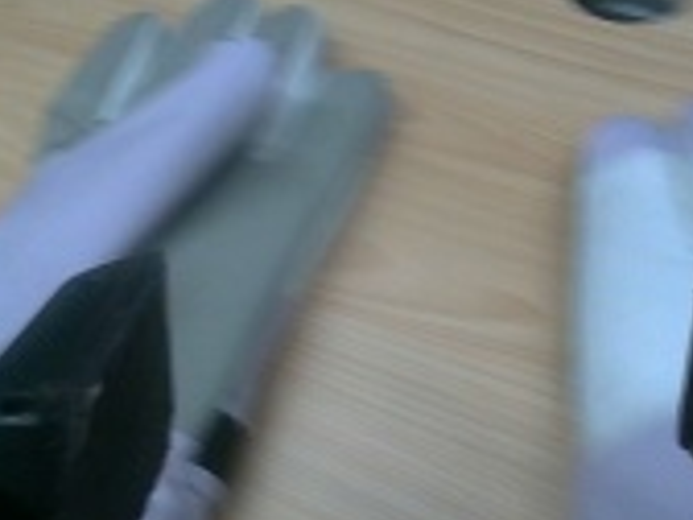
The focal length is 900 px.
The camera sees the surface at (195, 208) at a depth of 0.27 meters.
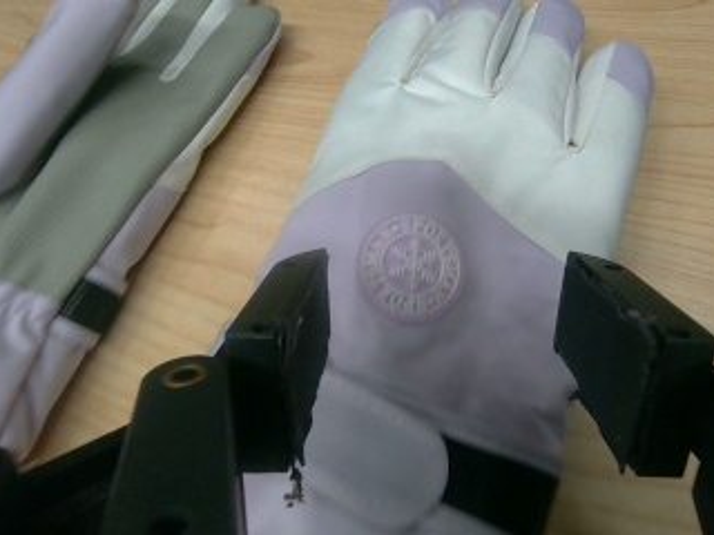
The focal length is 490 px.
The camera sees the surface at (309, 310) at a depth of 0.08 meters.
